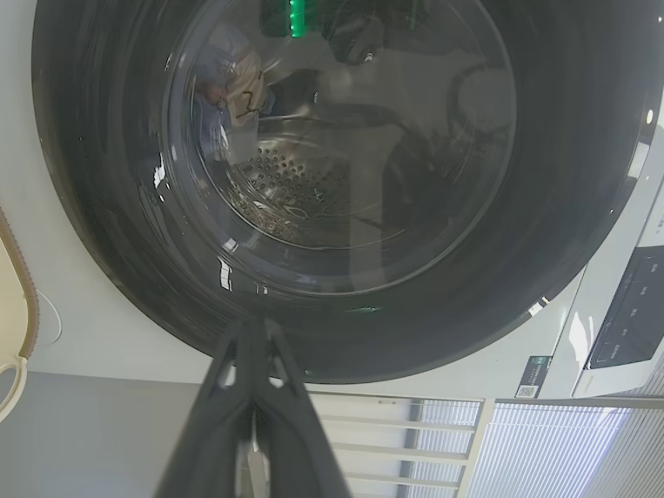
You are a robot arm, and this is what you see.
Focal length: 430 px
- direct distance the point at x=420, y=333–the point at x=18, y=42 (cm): 43.3
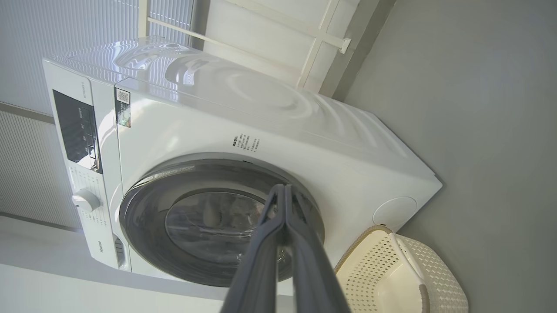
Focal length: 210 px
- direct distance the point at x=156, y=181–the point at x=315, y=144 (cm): 29.8
